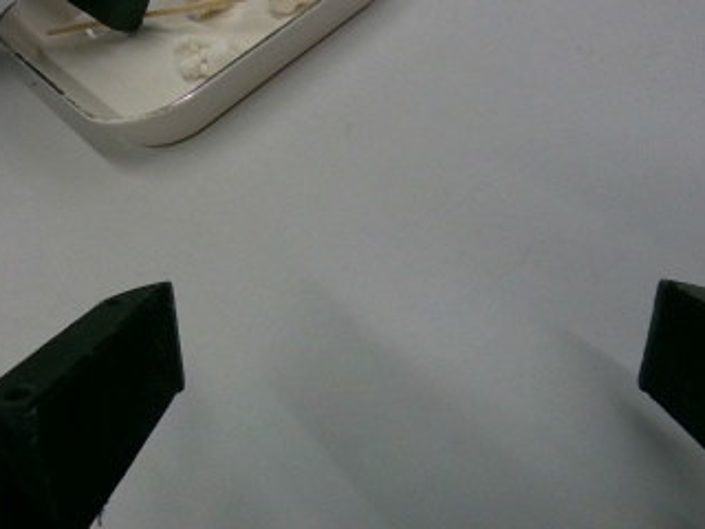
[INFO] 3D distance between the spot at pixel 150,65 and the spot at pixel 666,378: 0.222 m
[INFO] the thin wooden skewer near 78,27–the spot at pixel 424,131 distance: 0.197 m
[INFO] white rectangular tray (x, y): 263,69
